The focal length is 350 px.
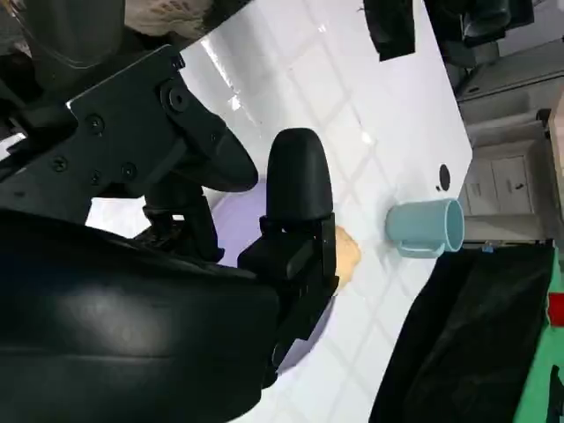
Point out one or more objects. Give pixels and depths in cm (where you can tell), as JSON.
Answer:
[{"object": "plate", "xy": [242, 212], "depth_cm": 35.2}, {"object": "towel", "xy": [348, 251], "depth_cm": 40.9}, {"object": "mug", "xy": [427, 226]}]

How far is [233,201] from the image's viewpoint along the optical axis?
34.3 centimetres
